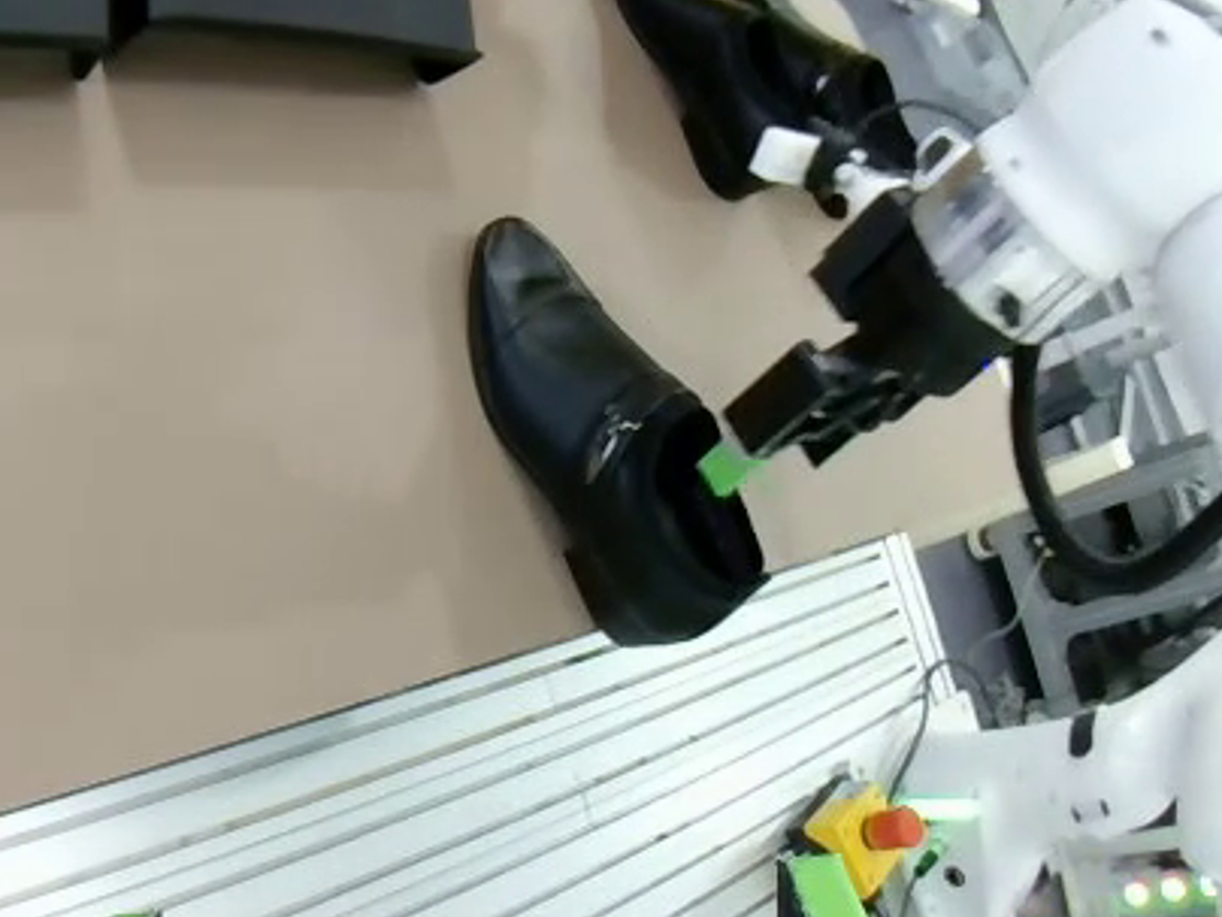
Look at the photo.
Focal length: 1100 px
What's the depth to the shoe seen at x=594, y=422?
About 23.3 in from the camera.
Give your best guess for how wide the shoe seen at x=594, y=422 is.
It measures about 4.0 in.
